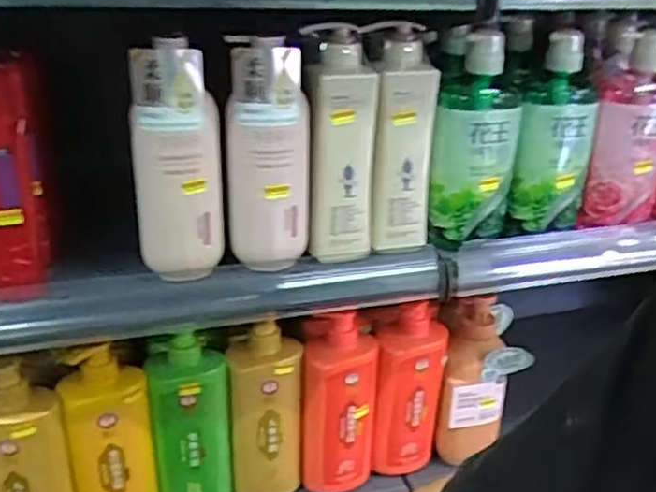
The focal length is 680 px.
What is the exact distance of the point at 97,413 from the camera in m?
0.698

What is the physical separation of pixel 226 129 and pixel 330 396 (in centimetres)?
34.3

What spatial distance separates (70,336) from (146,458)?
0.647 ft

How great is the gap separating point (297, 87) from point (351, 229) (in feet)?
0.495

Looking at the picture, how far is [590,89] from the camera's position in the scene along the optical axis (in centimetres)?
72.6

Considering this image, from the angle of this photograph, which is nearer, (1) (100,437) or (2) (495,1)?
(2) (495,1)

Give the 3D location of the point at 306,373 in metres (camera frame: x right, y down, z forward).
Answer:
(-0.024, 0.143, 0.766)

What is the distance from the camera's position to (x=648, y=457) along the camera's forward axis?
271 millimetres

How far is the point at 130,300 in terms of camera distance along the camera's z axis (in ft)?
2.051

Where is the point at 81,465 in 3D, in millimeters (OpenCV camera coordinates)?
(-257, 229, 720)

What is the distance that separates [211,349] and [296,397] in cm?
11.4

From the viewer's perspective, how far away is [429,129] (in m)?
0.677

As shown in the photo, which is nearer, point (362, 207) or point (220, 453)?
point (362, 207)

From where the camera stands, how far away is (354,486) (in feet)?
2.788

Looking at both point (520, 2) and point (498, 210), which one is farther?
point (498, 210)

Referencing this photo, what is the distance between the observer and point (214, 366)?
746mm

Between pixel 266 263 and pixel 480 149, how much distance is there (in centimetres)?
24.3

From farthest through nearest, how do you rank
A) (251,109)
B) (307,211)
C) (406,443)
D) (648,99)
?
(406,443) > (648,99) > (307,211) > (251,109)

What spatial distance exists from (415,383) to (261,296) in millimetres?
246

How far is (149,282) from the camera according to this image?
24.63 inches

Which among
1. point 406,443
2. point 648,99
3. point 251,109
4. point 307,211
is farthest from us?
point 406,443

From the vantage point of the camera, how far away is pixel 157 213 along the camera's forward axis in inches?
23.66

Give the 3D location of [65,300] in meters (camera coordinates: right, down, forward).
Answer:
(-0.232, 0.048, 0.607)
